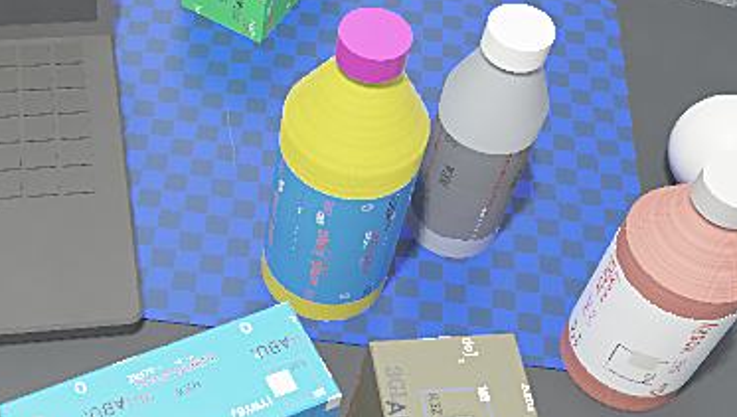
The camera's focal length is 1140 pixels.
1. The ball @ 726,133 and point 528,412: which of them is farther from the lens? Reply in plain English.
I'd go with the ball @ 726,133.
2. Which one's nearer, point 562,408 or point 441,66? Reply in plain English.
Going with point 562,408.
3. From the camera's viewpoint, is point 562,123 closer in than point 451,133?
no
4. Estimate depth: point 532,109. Give it in cm. Reply in plain English.
It's 54.2 cm away.
5. How far apart are point 562,123 and the ball @ 726,133 in real space, point to point, in cm? Reply in plain English.
~9.7 cm
6. the camera and point 621,299 less than 40 cm apart?
no
7. Report the point-to-point distance between point 451,133 and point 562,408. Give it in cm. Reply in plain English.
It's about 14.7 cm.
